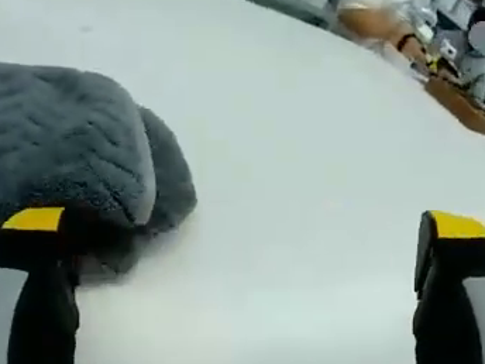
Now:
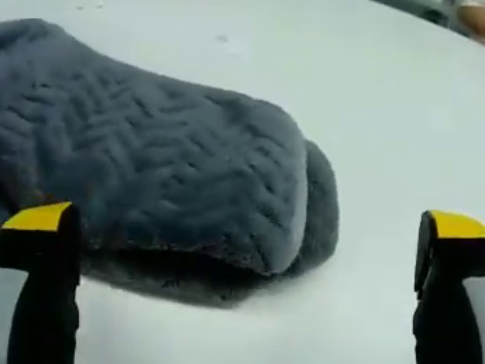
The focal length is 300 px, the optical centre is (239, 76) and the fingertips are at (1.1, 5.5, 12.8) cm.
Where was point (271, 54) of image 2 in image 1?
[131, 44]
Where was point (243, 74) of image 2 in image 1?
[98, 63]
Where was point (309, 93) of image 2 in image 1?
[166, 84]
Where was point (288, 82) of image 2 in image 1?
[145, 72]
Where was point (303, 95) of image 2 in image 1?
[160, 85]
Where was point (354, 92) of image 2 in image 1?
[216, 84]
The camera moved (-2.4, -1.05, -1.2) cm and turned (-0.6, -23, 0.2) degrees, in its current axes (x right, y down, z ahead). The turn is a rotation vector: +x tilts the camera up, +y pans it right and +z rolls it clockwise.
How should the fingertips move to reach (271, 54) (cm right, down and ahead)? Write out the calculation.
In image 1: (131, 44)
Lens distortion: too large to triangulate
Estimated depth ~ 38.1 cm
Right of the camera = (x - centre x) * depth / focal length = (271 - 239) * 38.1 / 300 = 4.1 cm
Down from the camera = (y - centre y) * depth / focal length = (54 - 76) * 38.1 / 300 = -2.8 cm
From the fingertips = (right, down, depth) - fingertips = (4.1, -2.8, 38.1) - (1.1, 5.5, 12.8) = (3.0, -8.3, 25.3) cm
Is that point where the fingertips would close? no
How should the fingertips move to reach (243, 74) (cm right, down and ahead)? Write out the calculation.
In image 1: (98, 63)
Lens distortion: too large to triangulate
Estimated depth ~ 32.4 cm
Right of the camera = (x - centre x) * depth / focal length = (243 - 239) * 32.4 / 300 = 0.4 cm
Down from the camera = (y - centre y) * depth / focal length = (74 - 76) * 32.4 / 300 = -0.2 cm
From the fingertips = (right, down, depth) - fingertips = (0.4, -0.2, 32.4) - (1.1, 5.5, 12.8) = (-0.7, -5.7, 19.6) cm
Is that point where the fingertips would close? no
